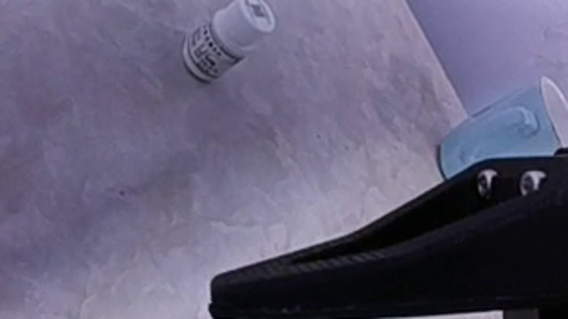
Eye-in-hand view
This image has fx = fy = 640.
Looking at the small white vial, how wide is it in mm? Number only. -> 26
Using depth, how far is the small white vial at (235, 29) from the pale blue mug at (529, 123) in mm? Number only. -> 252
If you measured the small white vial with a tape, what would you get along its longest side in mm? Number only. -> 56
